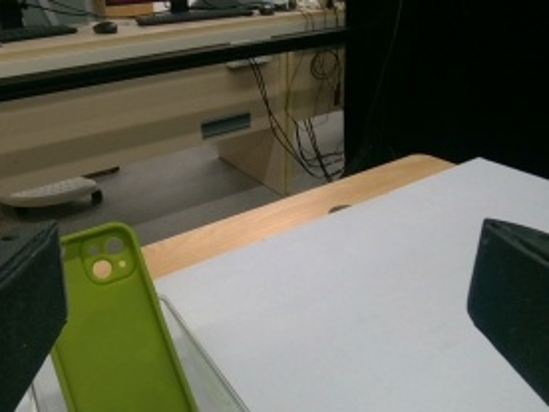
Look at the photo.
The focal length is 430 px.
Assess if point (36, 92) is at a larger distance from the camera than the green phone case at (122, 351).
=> Yep.
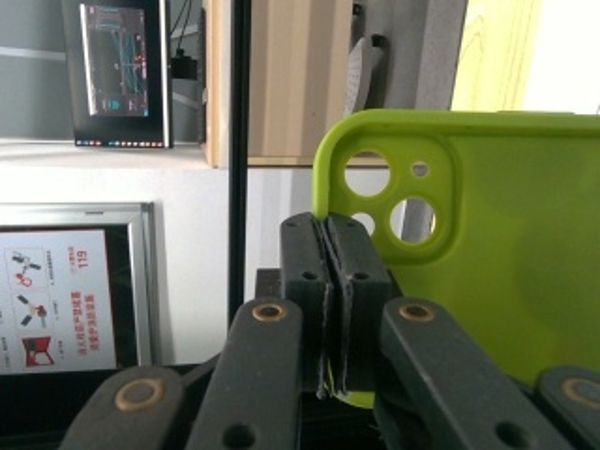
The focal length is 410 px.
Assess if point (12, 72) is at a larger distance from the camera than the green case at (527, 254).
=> Yep.
